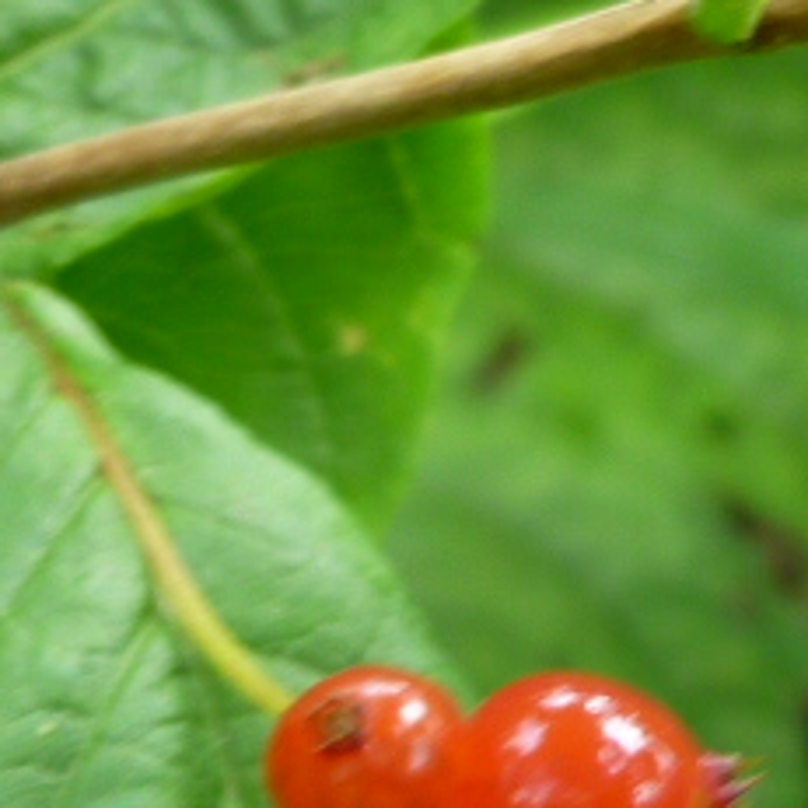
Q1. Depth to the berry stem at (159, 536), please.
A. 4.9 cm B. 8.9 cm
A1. B

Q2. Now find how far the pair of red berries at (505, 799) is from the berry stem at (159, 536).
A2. 1.4 cm

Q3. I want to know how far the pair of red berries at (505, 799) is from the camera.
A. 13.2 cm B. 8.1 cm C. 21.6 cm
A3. B

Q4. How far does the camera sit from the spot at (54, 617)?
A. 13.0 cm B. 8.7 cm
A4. B

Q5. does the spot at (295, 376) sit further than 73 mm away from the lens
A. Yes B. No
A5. A

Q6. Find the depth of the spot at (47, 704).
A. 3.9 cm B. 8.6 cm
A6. B

